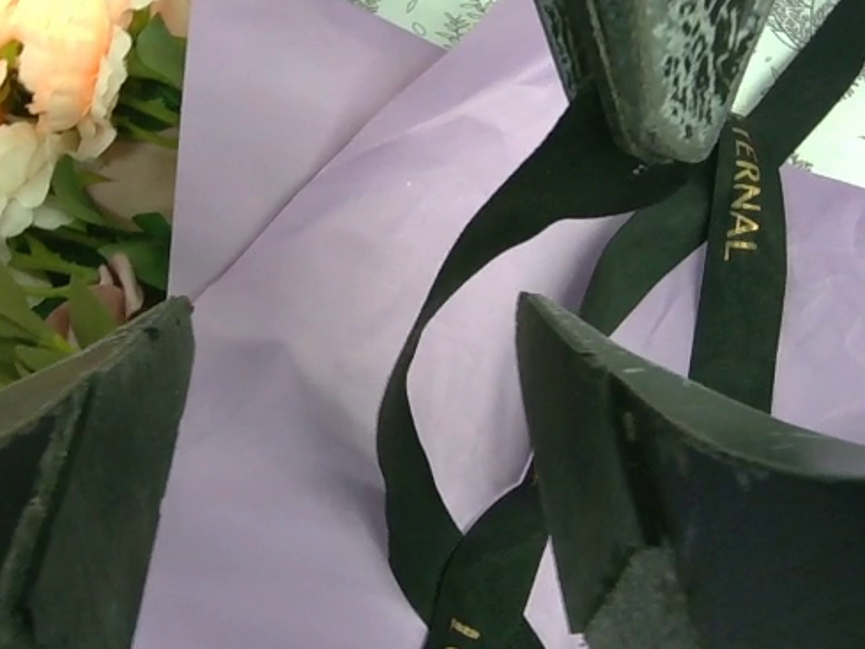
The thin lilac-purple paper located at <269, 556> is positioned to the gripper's left.
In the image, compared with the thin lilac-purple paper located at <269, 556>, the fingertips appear higher.
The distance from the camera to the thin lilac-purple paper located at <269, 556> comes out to 205 mm.
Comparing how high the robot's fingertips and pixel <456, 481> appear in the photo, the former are higher.
